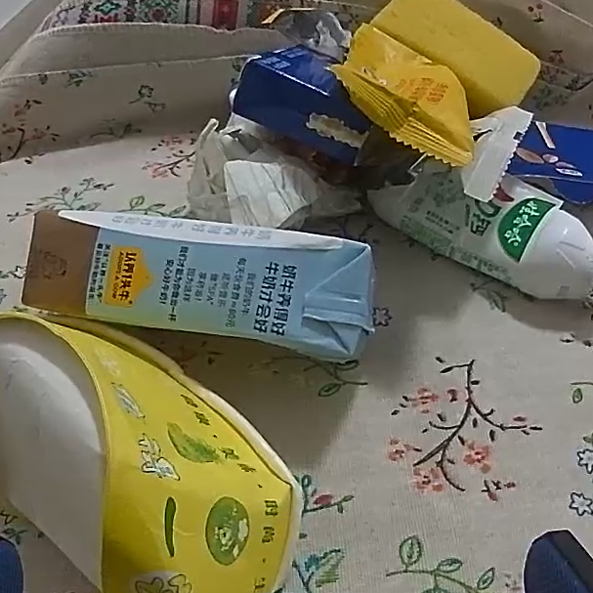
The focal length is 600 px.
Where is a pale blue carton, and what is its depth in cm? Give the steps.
Pixel: (205, 291)
Opposite edges: (194, 332), (210, 222)
Size in pixels = sqrt((210 - 194)^2 + (332 - 222)^2) = 111 px
Real size ≈ 3.6 cm
Depth = focal length * real size / size in pixels = 600 * 3.6 / 111 = 19.5 cm
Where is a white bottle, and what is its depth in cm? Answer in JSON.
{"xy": [528, 242], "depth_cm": 22.6}
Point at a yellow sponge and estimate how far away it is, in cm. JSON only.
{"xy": [459, 37], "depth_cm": 26.8}
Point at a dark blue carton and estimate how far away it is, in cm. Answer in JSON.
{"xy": [293, 101], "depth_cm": 21.6}
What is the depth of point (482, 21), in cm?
27.5
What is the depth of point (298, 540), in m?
0.18
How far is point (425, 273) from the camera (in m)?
0.25
